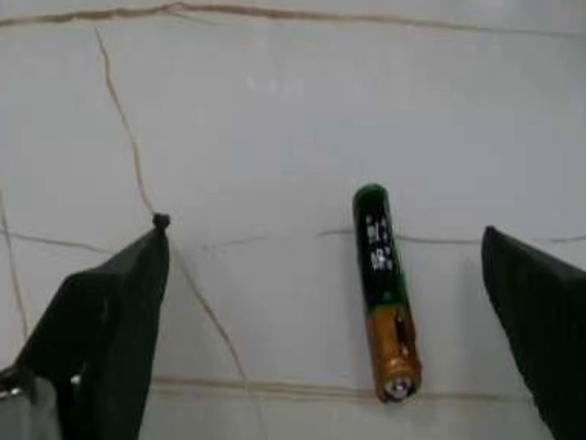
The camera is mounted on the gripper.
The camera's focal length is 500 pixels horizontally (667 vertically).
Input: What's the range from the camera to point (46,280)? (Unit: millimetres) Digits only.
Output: 124
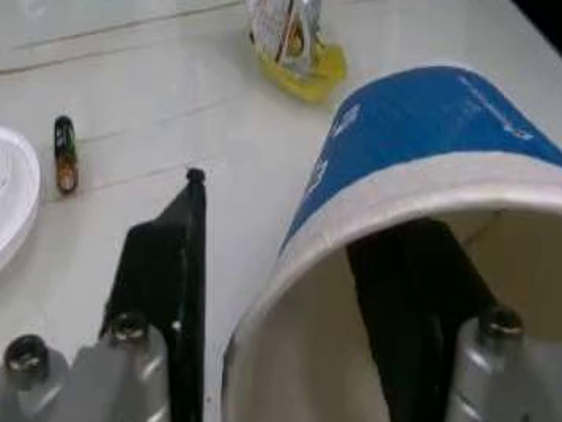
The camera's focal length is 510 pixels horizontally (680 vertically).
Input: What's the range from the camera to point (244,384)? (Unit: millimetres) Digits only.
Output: 96
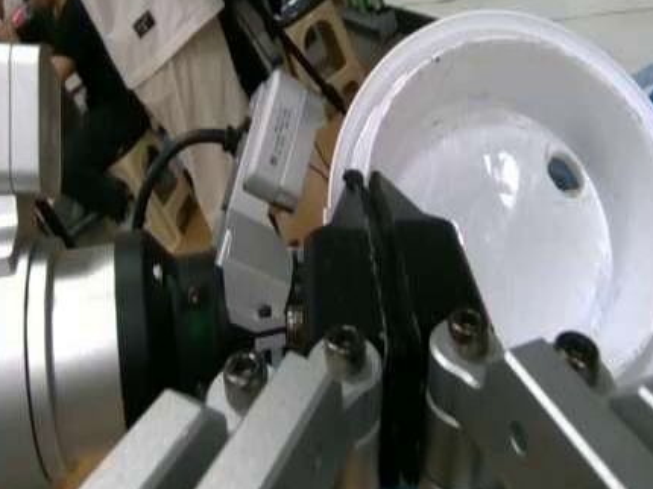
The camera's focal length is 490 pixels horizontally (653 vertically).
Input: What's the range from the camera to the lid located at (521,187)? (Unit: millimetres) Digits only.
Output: 163
